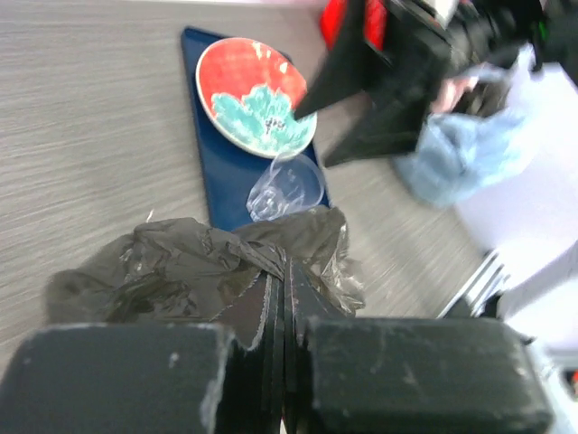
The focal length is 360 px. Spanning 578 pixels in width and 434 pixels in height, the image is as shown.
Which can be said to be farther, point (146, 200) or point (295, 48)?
point (295, 48)

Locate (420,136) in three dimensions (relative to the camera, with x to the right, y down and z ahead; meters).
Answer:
(0.107, -0.067, 0.290)

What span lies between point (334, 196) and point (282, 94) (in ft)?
0.665

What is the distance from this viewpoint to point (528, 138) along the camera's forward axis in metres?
0.604

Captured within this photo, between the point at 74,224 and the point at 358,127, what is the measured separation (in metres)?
0.324

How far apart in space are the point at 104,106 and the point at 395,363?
1.694 feet

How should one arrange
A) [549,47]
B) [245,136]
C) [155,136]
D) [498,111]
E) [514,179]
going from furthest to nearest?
[514,179] → [498,111] → [245,136] → [155,136] → [549,47]

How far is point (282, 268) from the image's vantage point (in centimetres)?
12.5

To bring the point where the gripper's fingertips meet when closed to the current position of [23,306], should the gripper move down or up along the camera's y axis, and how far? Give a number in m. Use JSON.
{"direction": "down", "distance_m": 0.067}

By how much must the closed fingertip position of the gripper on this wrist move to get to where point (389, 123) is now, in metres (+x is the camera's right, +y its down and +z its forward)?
(0.081, -0.092, 0.126)

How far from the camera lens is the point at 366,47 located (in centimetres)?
31.2

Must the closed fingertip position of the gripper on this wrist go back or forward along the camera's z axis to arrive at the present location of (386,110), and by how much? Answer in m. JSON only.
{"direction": "forward", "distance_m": 0.116}

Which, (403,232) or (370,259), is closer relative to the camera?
(370,259)

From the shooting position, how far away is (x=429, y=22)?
24.0 centimetres

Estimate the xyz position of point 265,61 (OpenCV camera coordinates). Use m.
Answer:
(-0.042, -0.275, 0.617)

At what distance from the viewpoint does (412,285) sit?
2.205 ft

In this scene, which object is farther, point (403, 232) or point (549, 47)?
point (403, 232)

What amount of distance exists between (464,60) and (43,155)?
17.23 inches

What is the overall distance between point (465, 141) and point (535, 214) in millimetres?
309

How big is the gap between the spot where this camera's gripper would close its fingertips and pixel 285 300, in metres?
0.055

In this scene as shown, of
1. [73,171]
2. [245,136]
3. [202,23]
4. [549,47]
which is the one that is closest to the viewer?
[549,47]

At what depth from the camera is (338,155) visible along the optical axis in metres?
0.292

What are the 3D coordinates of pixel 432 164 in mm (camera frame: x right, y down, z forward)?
(274, -105, 680)

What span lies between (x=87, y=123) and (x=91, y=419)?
48.9 cm

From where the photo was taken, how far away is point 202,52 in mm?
541

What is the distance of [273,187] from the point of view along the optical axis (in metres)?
0.539

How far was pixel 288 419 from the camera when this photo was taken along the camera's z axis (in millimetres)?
71
